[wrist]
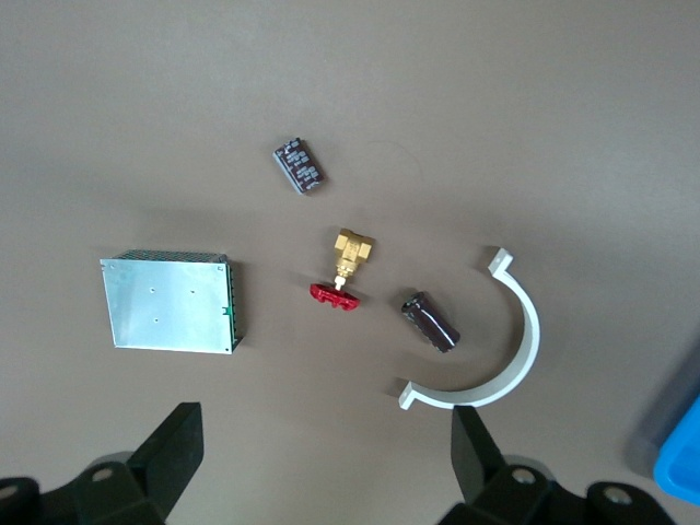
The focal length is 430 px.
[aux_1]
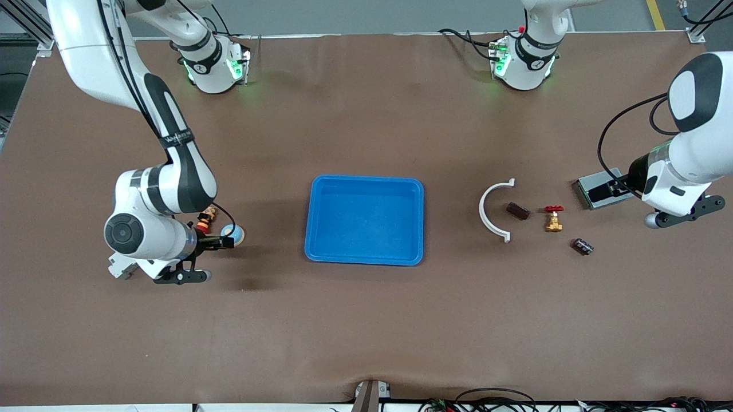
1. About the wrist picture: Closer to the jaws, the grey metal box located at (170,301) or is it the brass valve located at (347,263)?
brass valve
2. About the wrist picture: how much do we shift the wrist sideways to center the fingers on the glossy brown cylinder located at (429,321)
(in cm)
right: 8.5
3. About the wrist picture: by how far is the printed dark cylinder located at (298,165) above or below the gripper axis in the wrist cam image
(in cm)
up: 13.5
